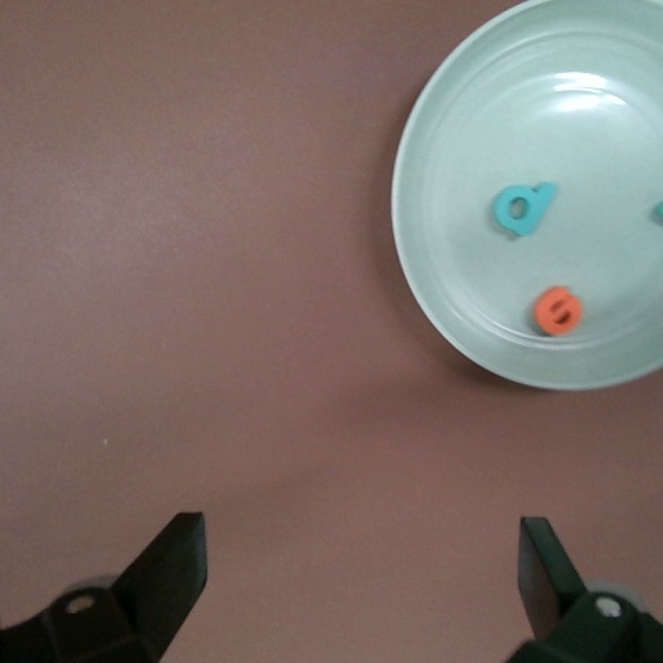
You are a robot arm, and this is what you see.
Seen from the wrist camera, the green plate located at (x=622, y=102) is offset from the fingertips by 12.8 cm to the right.
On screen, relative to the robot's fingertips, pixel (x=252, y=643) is lower.
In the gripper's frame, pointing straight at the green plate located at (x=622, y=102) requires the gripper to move up.
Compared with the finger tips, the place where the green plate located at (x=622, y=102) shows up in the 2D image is higher.
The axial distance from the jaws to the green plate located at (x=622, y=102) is 13.5 cm.
